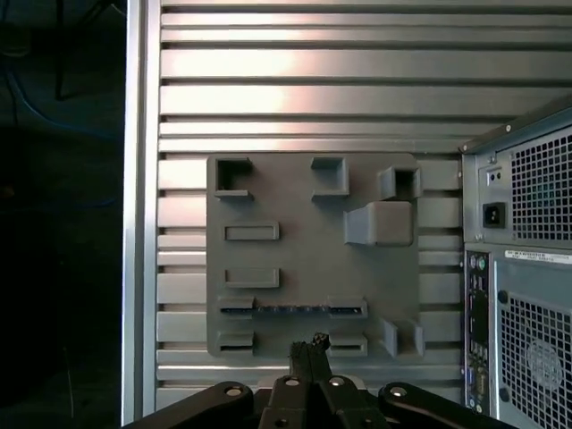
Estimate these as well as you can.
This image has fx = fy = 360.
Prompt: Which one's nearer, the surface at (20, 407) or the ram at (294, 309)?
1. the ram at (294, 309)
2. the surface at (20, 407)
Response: 1. the ram at (294, 309)

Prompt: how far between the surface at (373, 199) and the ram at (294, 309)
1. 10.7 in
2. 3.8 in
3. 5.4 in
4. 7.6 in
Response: 3. 5.4 in

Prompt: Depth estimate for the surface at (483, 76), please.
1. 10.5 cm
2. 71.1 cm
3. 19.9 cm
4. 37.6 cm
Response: 4. 37.6 cm

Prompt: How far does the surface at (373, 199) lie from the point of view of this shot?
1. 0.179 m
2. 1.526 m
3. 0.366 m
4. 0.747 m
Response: 3. 0.366 m

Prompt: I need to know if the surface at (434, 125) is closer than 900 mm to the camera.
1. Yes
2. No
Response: 1. Yes

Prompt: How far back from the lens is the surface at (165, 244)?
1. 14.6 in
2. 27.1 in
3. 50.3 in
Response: 1. 14.6 in

